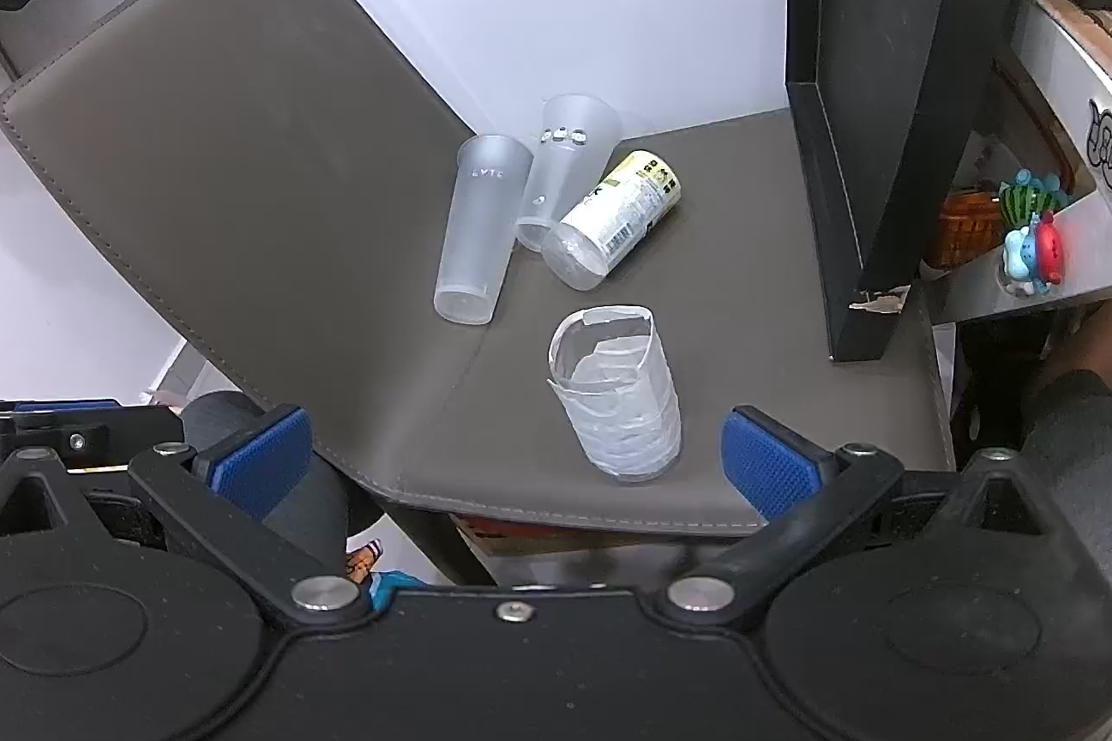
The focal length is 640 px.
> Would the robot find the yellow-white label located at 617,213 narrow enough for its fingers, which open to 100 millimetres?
yes
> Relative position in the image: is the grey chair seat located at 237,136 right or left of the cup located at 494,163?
left
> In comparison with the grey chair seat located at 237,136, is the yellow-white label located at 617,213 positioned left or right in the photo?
right
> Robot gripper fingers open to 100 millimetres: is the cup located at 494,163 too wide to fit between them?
no
